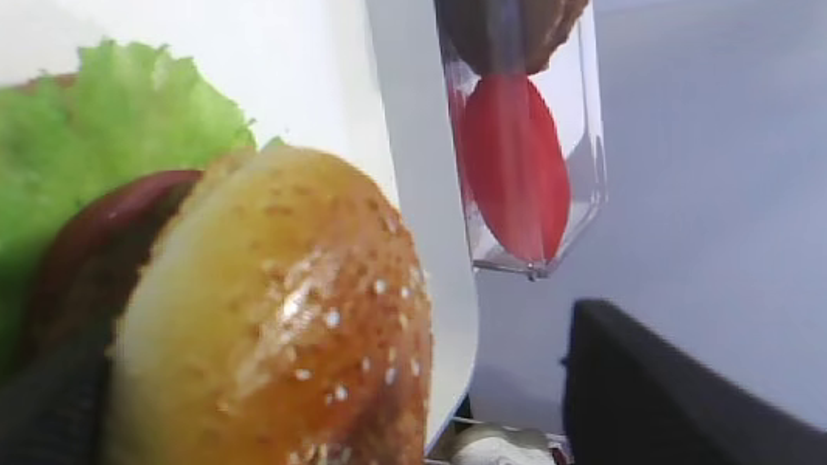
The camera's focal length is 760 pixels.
| the bun @ x=261, y=462 distance from fingertips (m) | 0.029 |
